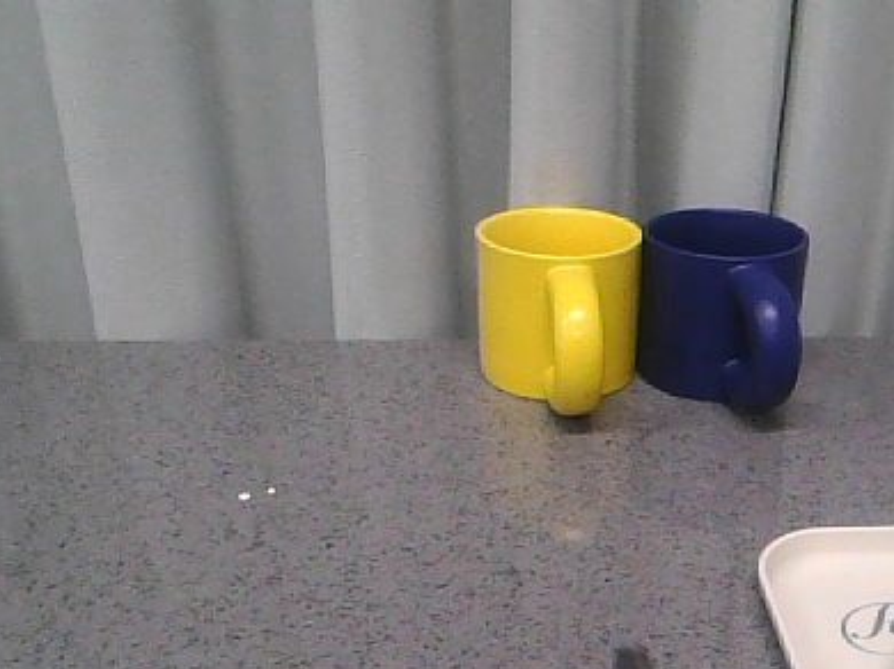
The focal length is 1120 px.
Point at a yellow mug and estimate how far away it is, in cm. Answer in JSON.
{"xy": [555, 264], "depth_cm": 55.8}
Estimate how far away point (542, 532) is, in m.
0.48
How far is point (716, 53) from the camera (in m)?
0.60
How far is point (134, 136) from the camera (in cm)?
60.5
